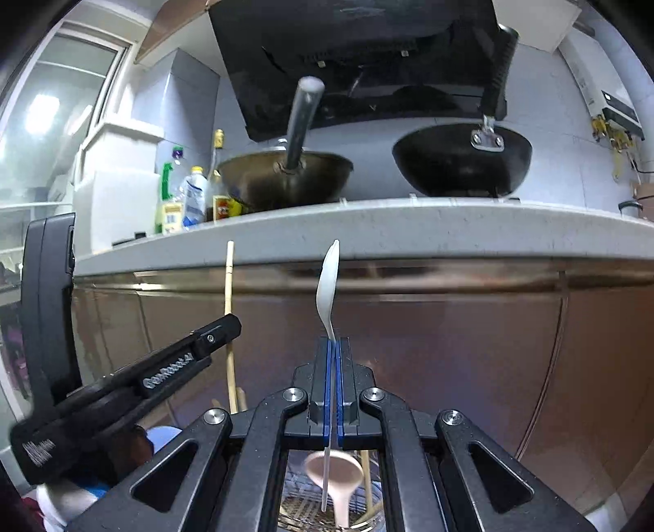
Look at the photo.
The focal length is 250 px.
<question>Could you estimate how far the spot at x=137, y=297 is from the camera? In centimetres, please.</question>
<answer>Its depth is about 31.3 centimetres.</answer>
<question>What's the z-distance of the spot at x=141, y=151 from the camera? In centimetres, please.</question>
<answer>Somewhere near 47.0 centimetres.</answer>
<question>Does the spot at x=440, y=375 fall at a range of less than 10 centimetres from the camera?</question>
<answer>No.</answer>
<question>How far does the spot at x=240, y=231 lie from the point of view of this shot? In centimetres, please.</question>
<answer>The camera is 23.0 centimetres from the spot at x=240, y=231.</answer>
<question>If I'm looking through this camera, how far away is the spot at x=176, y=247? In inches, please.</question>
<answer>Roughly 10.2 inches from the viewpoint.</answer>
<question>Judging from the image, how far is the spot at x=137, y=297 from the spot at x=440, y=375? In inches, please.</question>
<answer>Roughly 16.9 inches in a straight line.</answer>
